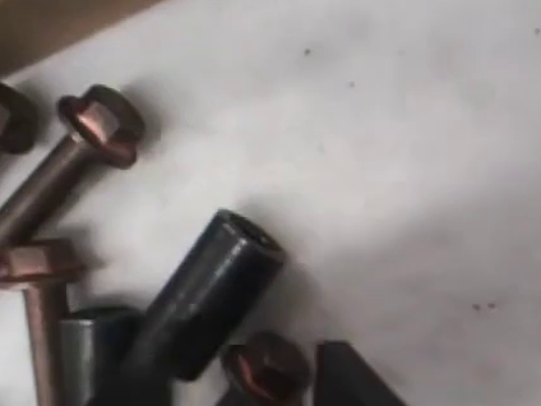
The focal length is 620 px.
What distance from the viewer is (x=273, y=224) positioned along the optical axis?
139 millimetres

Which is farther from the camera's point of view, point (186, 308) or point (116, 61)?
point (116, 61)

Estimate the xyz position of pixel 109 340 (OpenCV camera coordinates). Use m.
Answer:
(-0.035, 0.029, 0.133)

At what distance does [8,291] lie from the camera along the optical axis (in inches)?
6.15

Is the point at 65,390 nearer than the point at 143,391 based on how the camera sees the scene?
No

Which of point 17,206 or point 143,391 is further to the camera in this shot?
point 17,206

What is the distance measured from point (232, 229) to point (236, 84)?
0.118ft

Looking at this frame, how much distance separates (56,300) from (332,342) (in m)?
0.064

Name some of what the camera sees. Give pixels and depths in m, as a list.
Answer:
- copper bolt (262, 381): 0.126 m

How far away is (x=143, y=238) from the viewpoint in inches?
5.79

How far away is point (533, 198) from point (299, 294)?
0.167 feet

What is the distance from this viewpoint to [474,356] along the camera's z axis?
12.7cm

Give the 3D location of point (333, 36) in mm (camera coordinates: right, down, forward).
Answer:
(14, -36, 136)

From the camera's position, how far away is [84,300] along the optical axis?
0.150m

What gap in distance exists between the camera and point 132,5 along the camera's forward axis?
14.2cm

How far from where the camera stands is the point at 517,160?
12.6 centimetres

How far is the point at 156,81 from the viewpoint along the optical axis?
0.482ft

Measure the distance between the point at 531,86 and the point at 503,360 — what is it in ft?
0.178
